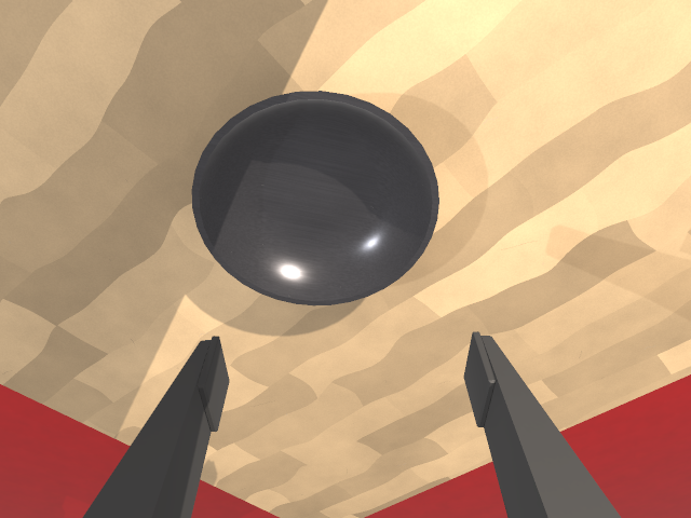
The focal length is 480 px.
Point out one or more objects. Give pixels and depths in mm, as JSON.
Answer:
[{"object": "bowl", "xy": [315, 198], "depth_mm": 223}]

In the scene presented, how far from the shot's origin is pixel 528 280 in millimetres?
262

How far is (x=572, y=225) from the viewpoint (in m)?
0.241

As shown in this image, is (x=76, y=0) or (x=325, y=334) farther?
(x=325, y=334)

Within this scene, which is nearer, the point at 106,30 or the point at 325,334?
the point at 106,30

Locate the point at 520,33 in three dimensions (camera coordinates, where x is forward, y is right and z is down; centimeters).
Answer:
(18.7, 6.9, -8.8)

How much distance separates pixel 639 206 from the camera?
9.28 inches

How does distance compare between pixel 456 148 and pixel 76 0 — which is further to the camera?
pixel 456 148

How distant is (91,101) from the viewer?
7.78 inches

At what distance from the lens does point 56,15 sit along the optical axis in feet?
0.585

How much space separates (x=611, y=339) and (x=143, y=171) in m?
0.281

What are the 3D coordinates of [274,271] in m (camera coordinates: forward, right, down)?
(0.233, -0.035, 0.006)

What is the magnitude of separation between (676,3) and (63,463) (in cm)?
176.6

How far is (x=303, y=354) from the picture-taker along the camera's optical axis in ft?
0.959

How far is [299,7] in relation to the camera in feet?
0.587

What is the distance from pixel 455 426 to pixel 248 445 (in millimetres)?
150

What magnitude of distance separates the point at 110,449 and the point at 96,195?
1456mm

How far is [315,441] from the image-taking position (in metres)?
0.348
